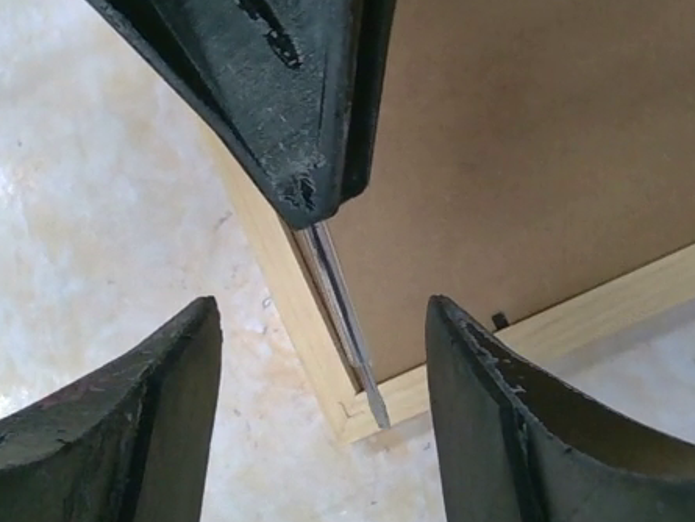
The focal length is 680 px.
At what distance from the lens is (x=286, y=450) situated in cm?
27.2

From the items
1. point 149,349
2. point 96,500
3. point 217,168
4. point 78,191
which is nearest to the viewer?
point 96,500

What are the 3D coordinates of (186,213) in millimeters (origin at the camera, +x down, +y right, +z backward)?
(-21, -69, -287)

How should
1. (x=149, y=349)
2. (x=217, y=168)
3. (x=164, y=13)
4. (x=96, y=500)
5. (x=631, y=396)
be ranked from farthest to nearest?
(x=217, y=168), (x=631, y=396), (x=164, y=13), (x=149, y=349), (x=96, y=500)

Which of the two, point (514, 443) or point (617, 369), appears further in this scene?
point (617, 369)

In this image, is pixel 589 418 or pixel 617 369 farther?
pixel 617 369

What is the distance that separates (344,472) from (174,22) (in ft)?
0.613

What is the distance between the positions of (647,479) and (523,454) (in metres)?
0.031

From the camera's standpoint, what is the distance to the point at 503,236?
0.795 feet

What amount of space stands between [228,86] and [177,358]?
6.0 cm

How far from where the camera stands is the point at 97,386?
9.5cm

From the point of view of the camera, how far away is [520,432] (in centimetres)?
8.1

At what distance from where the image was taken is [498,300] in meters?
0.243

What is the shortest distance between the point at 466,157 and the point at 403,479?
0.401ft

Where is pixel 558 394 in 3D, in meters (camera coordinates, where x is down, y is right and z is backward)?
(0.018, 0.029, -0.095)

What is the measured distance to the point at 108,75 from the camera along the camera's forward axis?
11.81 inches

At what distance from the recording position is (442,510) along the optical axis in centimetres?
25.4

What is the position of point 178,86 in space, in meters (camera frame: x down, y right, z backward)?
(-0.036, -0.035, -0.138)

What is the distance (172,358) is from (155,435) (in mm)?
15

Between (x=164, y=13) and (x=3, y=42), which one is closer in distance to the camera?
(x=164, y=13)

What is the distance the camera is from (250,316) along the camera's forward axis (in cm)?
27.7

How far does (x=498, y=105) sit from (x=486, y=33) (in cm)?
2.8

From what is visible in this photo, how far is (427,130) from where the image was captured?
0.251 meters
